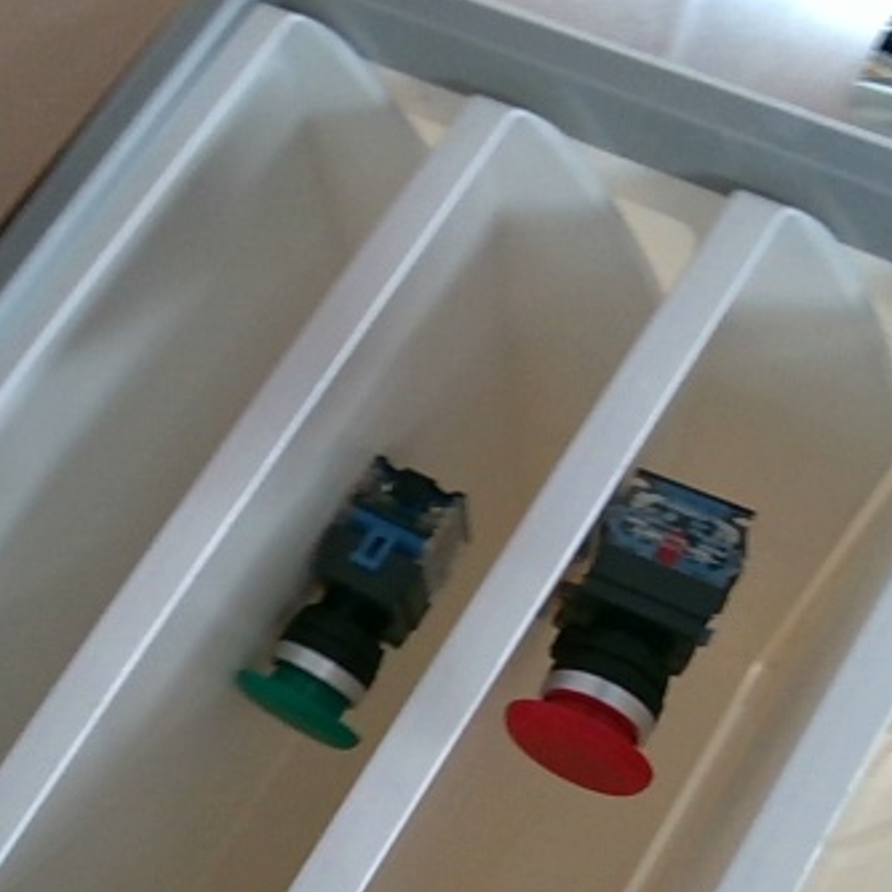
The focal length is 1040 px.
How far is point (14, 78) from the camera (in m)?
0.23
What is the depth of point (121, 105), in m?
0.26
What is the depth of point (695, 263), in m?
0.23
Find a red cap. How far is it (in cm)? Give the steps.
Location: (572, 733)
Endpoints: (510, 703), (651, 774)
Size in the image = √((651 − 510)² + (774 − 703)²) = 158 px
Real size ≈ 3.7 cm
Depth = focal length × real size / size in the image = 1040 × 3.7 / 158 = 24.4 cm
